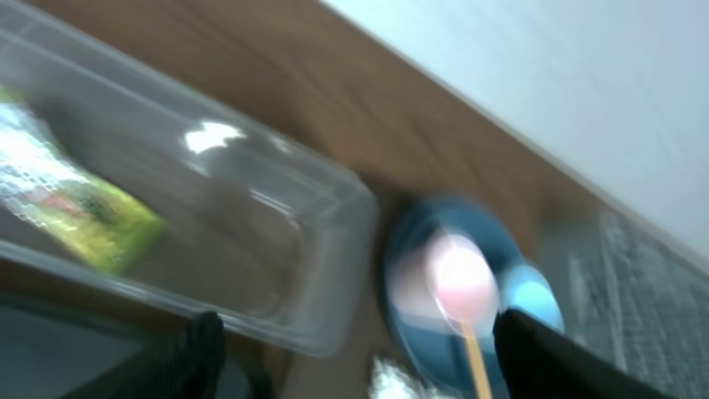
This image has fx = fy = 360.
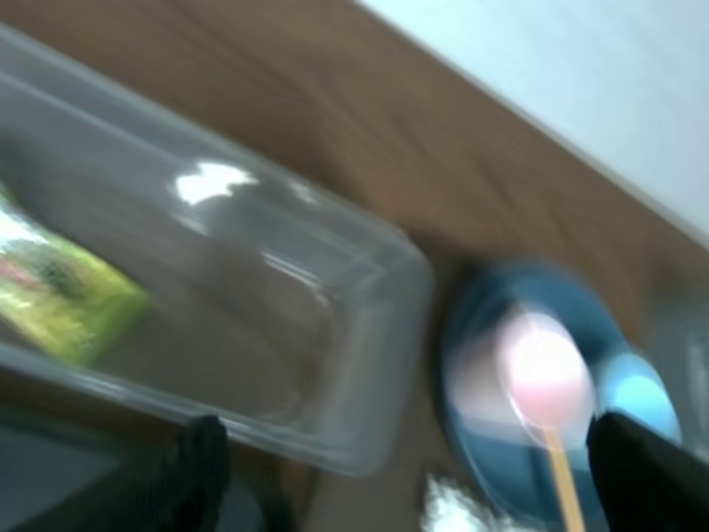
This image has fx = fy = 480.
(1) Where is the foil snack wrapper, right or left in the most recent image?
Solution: left
